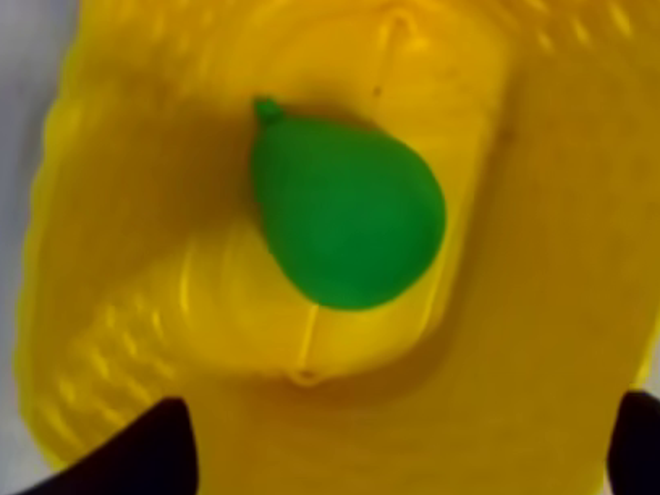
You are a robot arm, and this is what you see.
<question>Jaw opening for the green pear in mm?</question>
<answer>72 millimeters</answer>
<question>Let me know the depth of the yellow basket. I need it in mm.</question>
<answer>229 millimeters</answer>
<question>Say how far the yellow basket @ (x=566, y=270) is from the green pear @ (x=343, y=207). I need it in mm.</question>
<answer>87 millimeters</answer>
